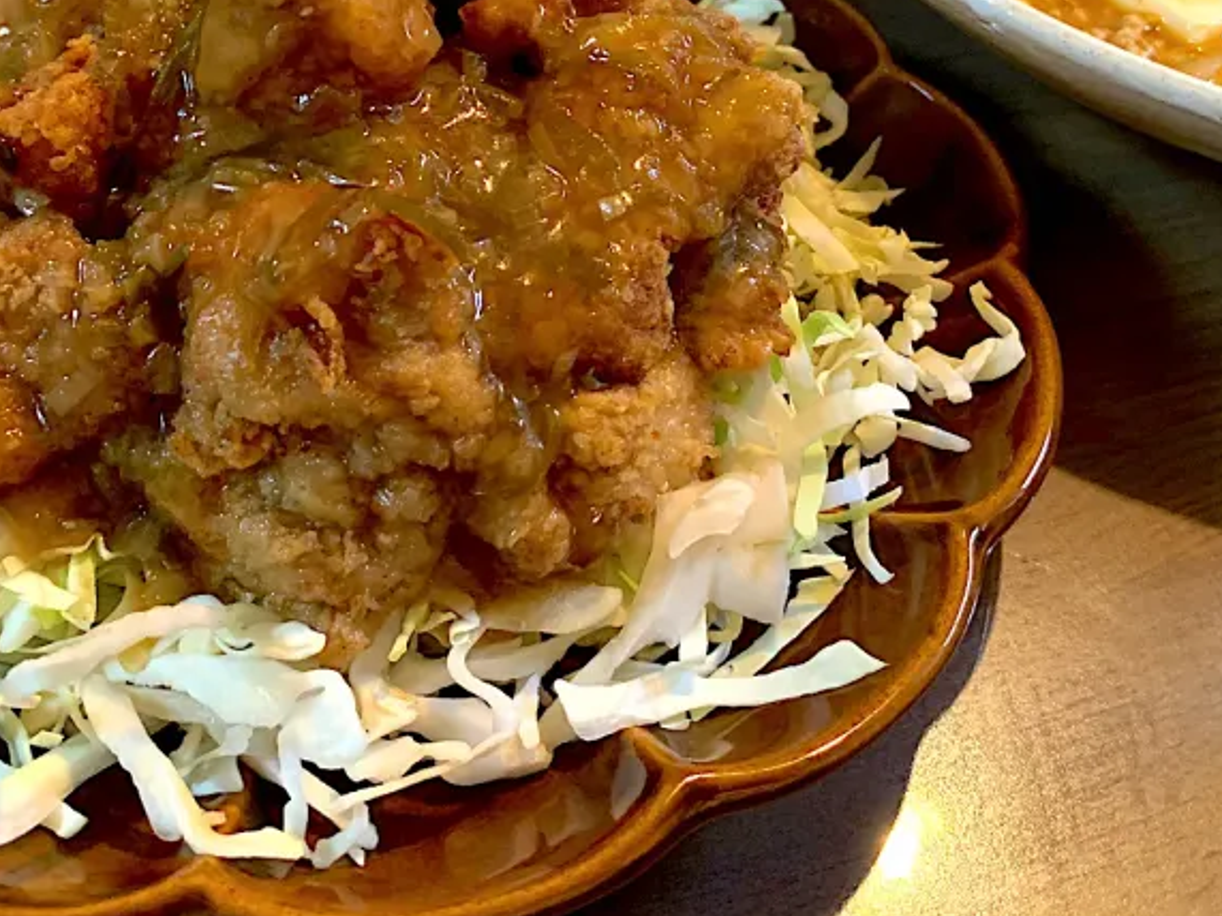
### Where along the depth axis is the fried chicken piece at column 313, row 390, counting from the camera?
The camera is 29.1 cm from the fried chicken piece at column 313, row 390.

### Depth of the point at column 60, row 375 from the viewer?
Looks like 30.3 cm.

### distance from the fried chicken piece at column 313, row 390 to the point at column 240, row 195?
About 3.2 cm.

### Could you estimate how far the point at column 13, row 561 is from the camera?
The depth is 30.8 cm.

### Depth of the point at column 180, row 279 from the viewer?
30.1 cm or so.

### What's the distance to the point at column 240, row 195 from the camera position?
About 30.3 cm.

